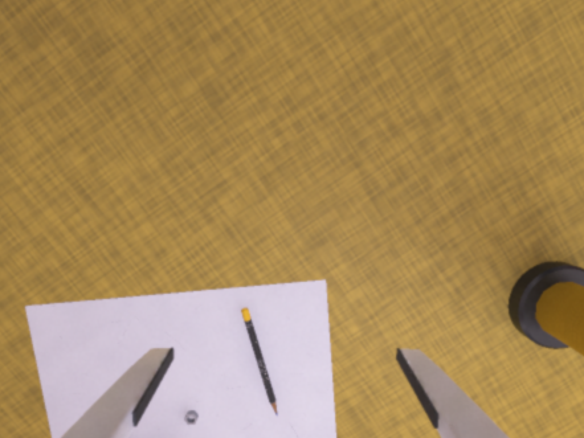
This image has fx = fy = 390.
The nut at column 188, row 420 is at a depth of 16.5 in.
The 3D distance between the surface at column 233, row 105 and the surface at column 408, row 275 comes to 9.7 in.
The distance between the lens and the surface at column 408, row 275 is 16.3 in.
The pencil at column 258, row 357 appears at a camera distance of 16.2 in.
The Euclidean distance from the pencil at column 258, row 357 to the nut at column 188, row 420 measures 4.2 in.
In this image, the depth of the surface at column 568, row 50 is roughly 15.4 in.
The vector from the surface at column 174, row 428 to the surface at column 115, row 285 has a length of 6.8 in.
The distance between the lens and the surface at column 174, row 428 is 16.7 in.
